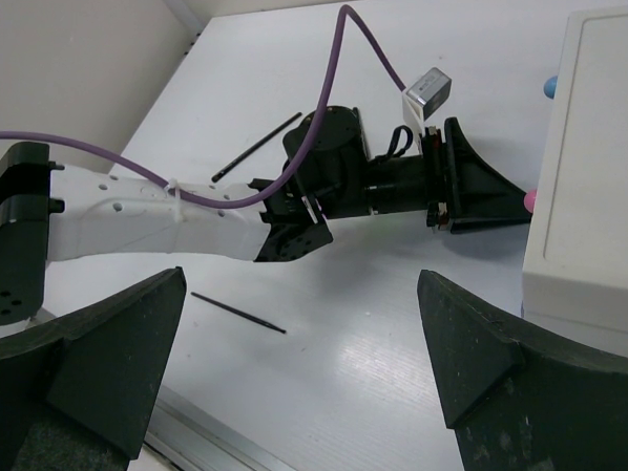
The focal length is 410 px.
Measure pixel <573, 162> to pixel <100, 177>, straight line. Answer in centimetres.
Around 34 centimetres.
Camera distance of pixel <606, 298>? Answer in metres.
The camera is 0.25 metres from pixel <606, 298>.
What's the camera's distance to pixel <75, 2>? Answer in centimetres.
About 75 centimetres from the camera.
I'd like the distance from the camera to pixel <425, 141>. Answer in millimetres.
Maybe 394 millimetres.
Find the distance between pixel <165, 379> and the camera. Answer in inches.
The camera is 21 inches from pixel <165, 379>.
